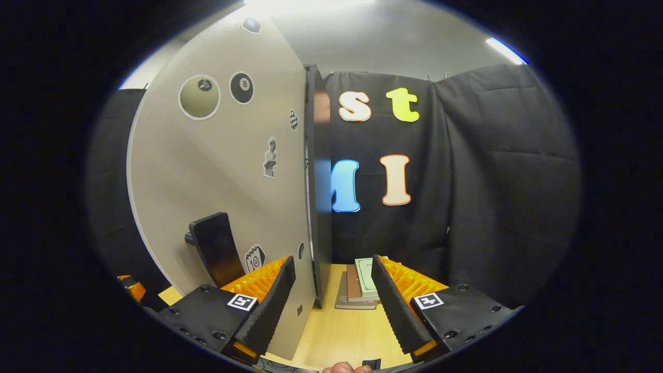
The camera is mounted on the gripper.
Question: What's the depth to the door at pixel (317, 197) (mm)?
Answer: 379 mm from the camera.

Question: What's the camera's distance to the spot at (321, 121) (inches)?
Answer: 16.4 in from the camera.

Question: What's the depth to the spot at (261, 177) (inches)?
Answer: It's about 7.4 in away.

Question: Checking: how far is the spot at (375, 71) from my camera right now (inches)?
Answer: Estimated at 30.9 in.

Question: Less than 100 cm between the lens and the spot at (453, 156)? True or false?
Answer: true

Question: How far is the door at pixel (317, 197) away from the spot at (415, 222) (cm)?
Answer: It's about 70.5 cm.

